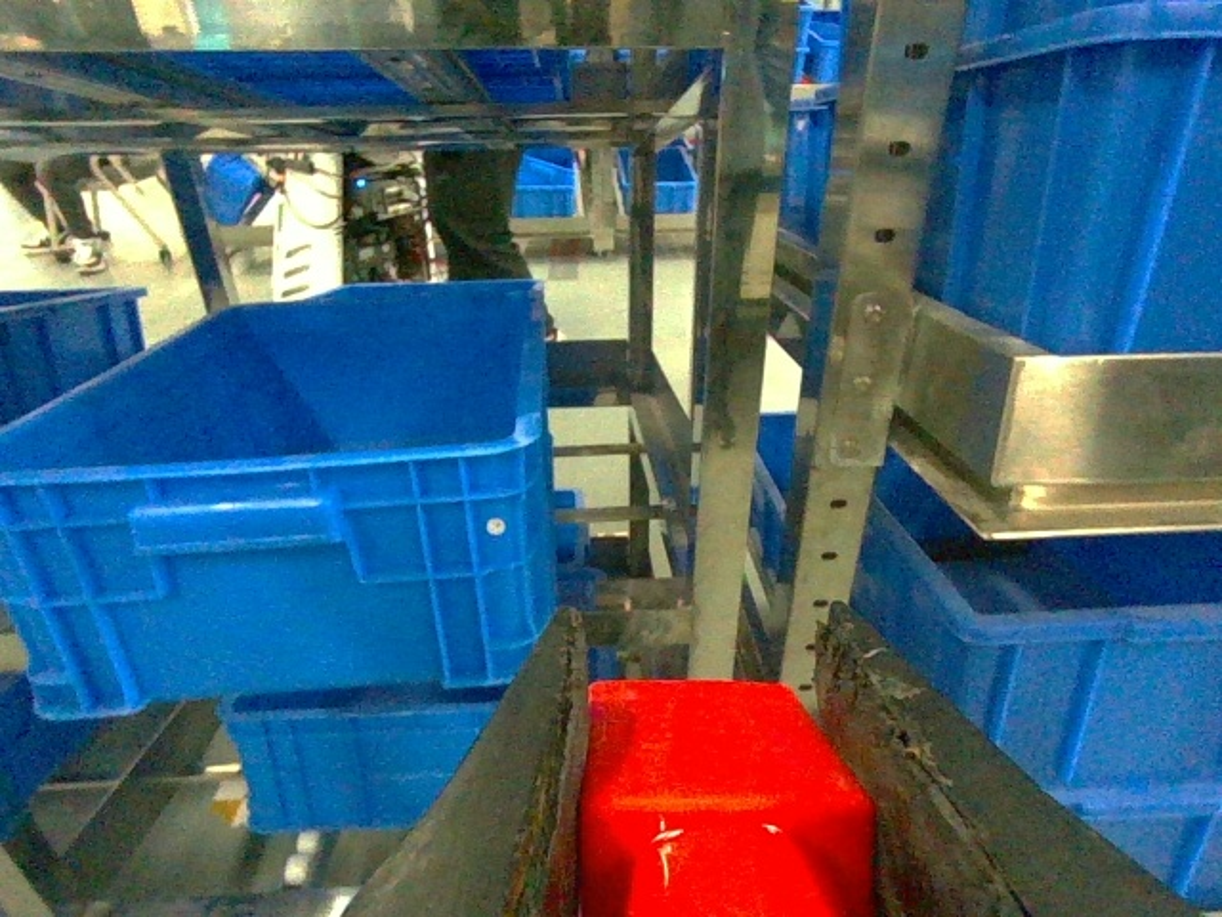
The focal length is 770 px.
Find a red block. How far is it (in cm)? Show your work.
Pixel: (722, 803)
Opposite edges: (581, 798), (869, 798)
Apparent size = 869 − 581 = 288 px
True size ≈ 2.9 cm
Depth = focal length × true size / apparent size = 770 × 2.9 / 288 = 7.8 cm
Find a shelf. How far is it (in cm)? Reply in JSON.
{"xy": [871, 285], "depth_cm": 48.3}
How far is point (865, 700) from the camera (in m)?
0.082
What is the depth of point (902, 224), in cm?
46.1
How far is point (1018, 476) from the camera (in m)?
0.414
